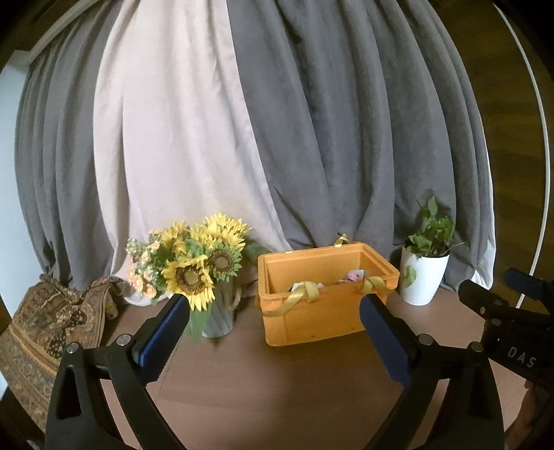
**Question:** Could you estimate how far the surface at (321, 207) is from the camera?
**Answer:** Somewhere near 51.4 centimeters.

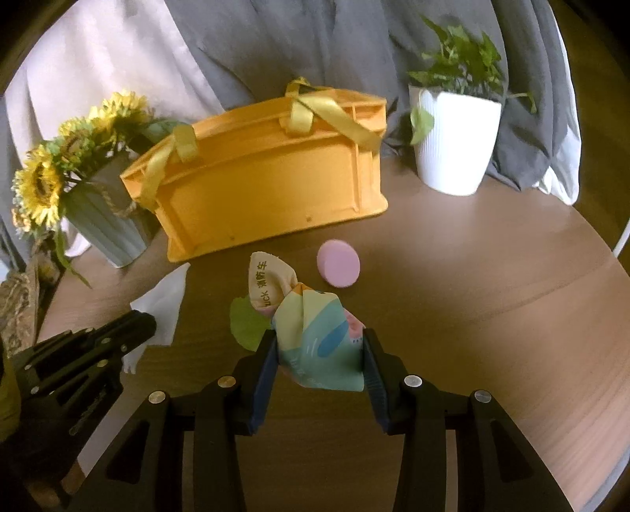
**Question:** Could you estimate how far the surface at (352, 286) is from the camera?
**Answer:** Somewhere near 22.5 centimeters.

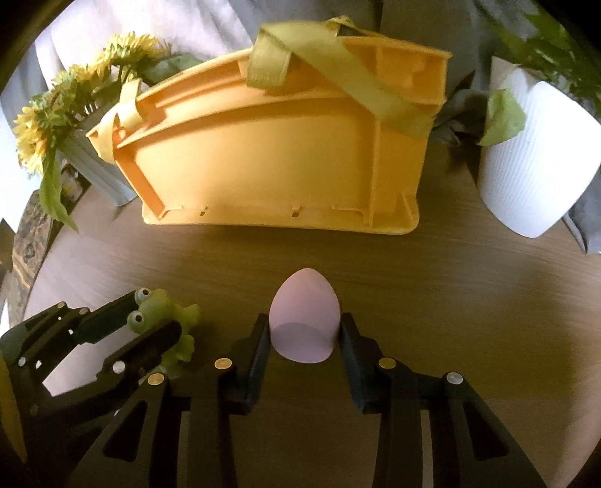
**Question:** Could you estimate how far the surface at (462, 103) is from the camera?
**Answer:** Somewhere near 19.9 centimeters.

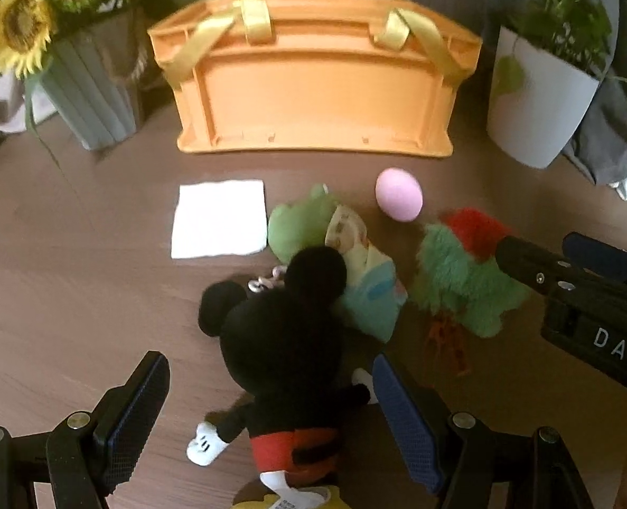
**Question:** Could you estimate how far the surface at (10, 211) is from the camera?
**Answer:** Somewhere near 27.0 centimeters.

